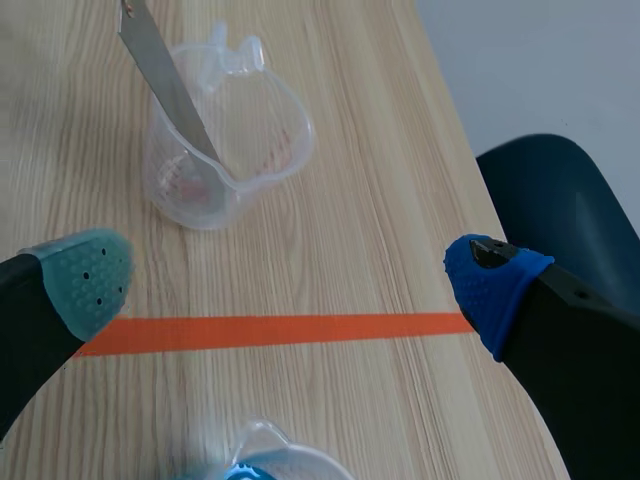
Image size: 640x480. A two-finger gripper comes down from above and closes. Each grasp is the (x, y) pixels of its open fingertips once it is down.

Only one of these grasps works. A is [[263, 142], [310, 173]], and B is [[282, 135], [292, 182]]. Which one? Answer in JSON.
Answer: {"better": "A", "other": "finger_hits_object"}

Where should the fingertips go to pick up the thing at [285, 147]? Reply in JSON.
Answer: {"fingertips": [[267, 142], [306, 167]]}

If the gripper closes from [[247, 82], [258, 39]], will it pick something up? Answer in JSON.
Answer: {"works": true}

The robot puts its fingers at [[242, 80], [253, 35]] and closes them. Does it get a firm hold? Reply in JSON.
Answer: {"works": true}

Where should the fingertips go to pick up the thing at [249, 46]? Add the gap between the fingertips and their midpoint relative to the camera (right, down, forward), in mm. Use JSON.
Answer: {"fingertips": [[232, 33], [273, 85]], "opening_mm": 64, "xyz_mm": [-70, -168, 368]}

